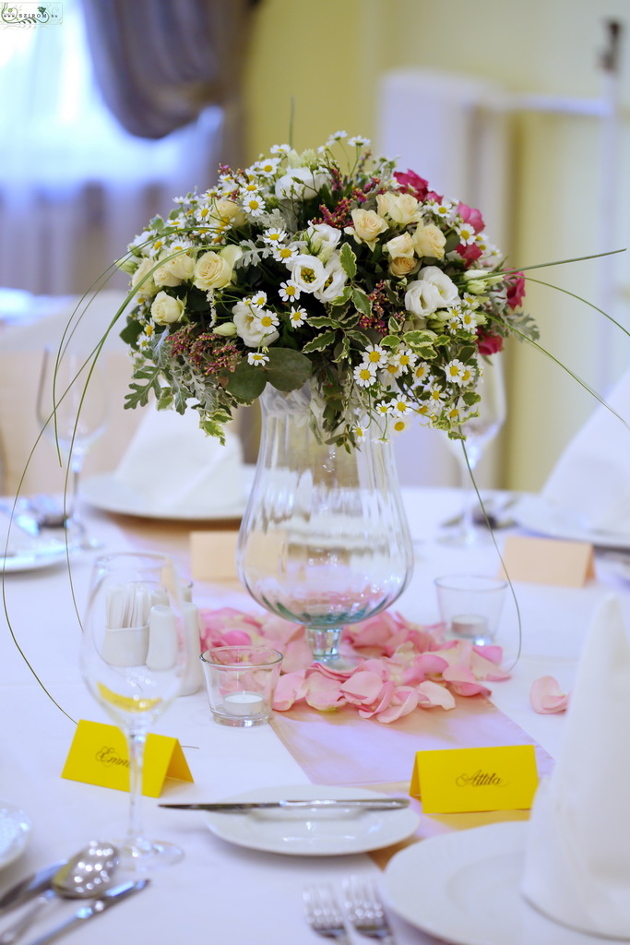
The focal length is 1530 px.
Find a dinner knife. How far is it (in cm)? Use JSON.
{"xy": [303, 805], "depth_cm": 108.6}
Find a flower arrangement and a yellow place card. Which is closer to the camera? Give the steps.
Flower arrangement: at (319, 296), depth ≈ 128.5 cm
Yellow place card: at (114, 759), depth ≈ 116.8 cm
Depths: 116.8 < 128.5
Closer to the camera: yellow place card
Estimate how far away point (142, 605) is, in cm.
103.2
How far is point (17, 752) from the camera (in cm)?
122.7
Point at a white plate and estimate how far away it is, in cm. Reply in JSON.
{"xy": [312, 824], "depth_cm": 107.5}
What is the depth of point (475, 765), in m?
1.15
